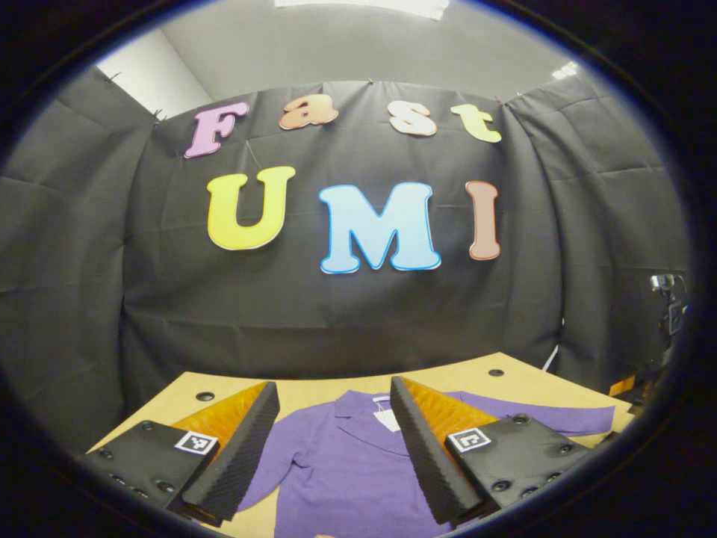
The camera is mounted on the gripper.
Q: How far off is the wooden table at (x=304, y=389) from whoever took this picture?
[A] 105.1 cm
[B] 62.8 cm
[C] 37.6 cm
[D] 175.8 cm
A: B
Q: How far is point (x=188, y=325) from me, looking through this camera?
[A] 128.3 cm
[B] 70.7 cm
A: B
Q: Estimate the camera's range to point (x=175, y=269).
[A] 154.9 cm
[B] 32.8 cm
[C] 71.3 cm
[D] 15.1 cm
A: C
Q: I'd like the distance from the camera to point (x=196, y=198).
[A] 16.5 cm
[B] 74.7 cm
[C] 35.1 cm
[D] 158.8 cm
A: B
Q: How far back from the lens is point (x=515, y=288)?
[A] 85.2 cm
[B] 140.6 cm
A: A
